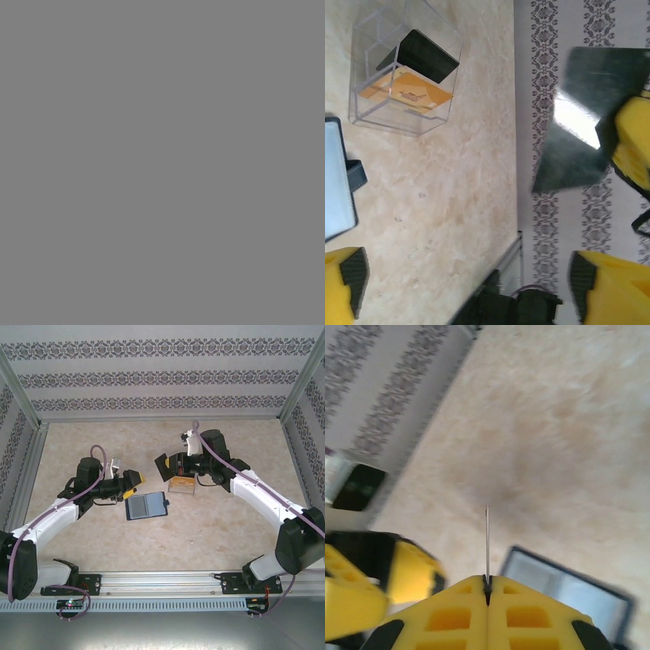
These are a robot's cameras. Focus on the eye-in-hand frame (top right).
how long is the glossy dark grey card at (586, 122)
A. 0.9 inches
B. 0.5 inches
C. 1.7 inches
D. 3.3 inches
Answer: D.
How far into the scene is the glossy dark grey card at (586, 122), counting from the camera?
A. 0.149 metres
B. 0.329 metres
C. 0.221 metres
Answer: A.
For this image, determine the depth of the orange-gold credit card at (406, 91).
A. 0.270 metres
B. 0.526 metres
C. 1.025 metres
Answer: A.
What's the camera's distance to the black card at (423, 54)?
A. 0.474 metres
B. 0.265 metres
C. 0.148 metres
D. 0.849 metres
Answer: B.
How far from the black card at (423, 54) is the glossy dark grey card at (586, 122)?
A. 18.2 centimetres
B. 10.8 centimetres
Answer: A.
